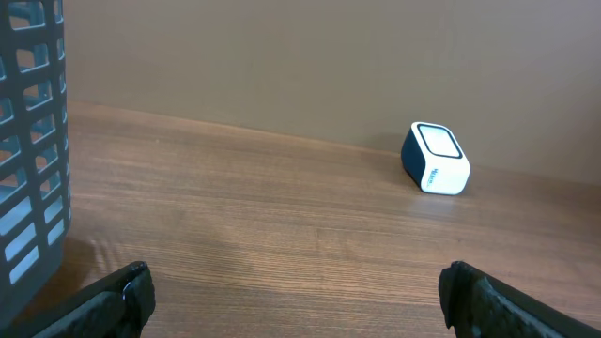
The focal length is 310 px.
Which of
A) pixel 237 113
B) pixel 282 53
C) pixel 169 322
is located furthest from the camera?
pixel 237 113

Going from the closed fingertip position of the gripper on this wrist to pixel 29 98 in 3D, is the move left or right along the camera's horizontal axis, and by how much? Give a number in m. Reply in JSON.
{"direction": "left", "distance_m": 0.163}

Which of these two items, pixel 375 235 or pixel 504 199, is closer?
pixel 375 235

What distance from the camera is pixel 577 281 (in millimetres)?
405

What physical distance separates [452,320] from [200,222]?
317 millimetres

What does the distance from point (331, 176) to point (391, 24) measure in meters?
0.289

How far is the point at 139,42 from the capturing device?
1.753 ft

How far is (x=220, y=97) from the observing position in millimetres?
590

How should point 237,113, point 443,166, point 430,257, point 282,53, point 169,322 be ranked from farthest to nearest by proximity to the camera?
point 237,113, point 282,53, point 443,166, point 430,257, point 169,322

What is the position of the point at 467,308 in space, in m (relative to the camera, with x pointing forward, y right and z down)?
(0.086, 0.047, 0.039)

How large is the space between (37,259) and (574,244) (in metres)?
0.689

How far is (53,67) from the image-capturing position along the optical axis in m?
0.194

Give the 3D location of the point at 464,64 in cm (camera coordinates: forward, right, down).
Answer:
(57.3, 31.0, -20.2)

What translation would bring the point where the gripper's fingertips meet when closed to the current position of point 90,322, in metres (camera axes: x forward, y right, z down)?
(-0.026, -0.047, 0.001)

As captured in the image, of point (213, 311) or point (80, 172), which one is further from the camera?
point (80, 172)

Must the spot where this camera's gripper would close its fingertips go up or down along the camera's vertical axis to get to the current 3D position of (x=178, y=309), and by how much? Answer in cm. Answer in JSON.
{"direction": "down", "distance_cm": 8.7}

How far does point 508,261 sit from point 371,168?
0.256 meters

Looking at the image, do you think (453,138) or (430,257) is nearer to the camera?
(430,257)

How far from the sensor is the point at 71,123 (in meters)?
0.503

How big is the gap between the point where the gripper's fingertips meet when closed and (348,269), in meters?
0.266

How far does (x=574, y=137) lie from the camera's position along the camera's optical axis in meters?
0.662

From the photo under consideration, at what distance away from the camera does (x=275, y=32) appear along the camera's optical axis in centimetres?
53.5

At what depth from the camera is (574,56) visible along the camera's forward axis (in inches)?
22.53

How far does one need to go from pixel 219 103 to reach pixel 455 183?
463 mm

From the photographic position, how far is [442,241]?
1.385 feet

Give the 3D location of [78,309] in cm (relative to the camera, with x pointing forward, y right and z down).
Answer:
(6.5, -4.8, 3.0)

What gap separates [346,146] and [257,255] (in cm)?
36.5
